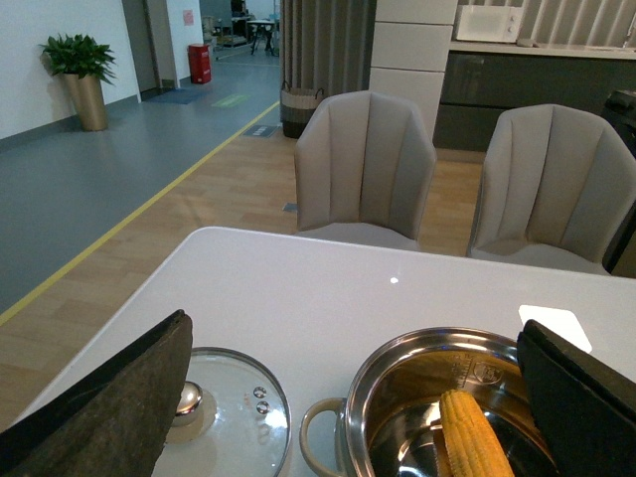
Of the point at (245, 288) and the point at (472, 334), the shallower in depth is the point at (472, 334).
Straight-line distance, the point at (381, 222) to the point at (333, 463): 1142mm.
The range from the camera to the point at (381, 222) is 1500mm.
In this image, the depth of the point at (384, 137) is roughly 1368mm.
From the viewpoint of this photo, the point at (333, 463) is 427mm away.
